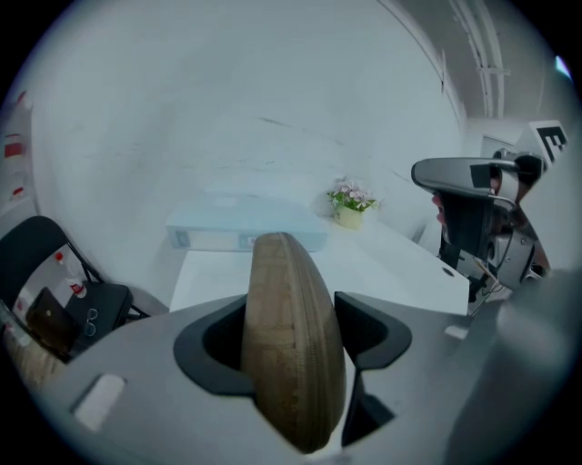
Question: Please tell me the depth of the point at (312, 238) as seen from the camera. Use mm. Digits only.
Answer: 298

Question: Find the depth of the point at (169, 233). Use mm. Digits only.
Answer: 197

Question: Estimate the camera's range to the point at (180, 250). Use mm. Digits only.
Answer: 238

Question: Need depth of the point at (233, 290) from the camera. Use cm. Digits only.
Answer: 18.8

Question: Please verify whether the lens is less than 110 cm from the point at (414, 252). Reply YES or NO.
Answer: YES

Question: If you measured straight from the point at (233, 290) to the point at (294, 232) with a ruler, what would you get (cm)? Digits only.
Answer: 15.4

